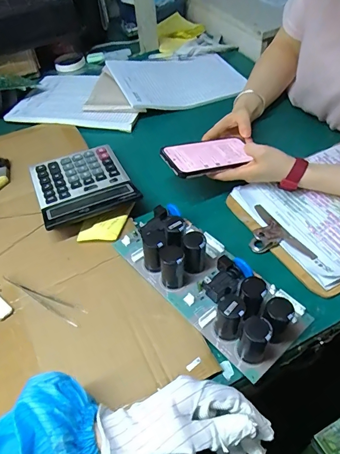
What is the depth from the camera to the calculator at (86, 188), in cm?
58.7
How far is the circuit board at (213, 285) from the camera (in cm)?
45.3
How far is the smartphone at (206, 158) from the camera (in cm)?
57.2
